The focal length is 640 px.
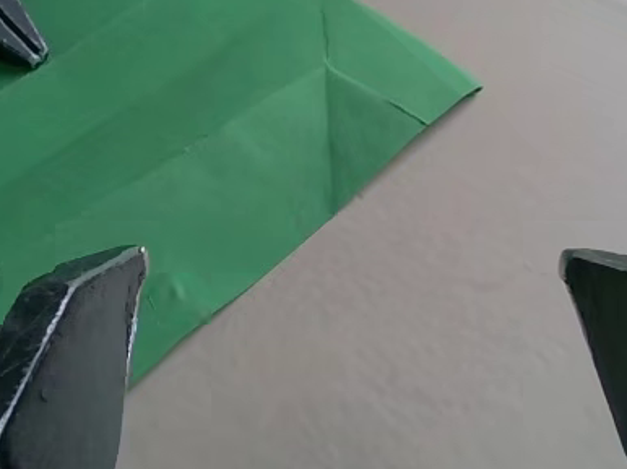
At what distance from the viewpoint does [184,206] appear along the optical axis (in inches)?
6.73

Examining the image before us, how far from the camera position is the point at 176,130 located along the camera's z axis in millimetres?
186

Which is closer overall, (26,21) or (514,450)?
(514,450)

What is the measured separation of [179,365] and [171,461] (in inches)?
0.82

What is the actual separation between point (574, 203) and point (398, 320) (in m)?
0.06

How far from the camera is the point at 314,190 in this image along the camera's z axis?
0.560 feet

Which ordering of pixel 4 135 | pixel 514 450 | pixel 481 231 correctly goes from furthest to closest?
pixel 4 135
pixel 481 231
pixel 514 450

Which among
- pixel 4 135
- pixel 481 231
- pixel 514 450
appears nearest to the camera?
pixel 514 450

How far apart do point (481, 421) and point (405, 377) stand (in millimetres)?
18

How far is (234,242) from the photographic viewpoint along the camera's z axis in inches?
6.45

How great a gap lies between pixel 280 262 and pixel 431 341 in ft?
0.14

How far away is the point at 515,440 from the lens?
0.441 feet

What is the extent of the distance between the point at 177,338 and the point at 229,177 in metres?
0.05

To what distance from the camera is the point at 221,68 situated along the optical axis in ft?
0.65

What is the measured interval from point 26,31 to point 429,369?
0.16 meters

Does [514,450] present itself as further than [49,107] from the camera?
No

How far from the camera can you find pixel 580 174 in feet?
0.56

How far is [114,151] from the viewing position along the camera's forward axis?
0.601ft

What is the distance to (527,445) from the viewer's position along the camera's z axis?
13.4 centimetres

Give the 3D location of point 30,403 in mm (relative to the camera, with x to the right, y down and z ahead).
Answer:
(-28, 17, 64)

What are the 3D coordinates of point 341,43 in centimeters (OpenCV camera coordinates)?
(0.9, -6.2, 20.0)

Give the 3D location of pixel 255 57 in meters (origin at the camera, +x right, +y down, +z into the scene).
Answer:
(-0.018, -0.057, 0.199)

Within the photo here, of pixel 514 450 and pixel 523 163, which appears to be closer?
pixel 514 450
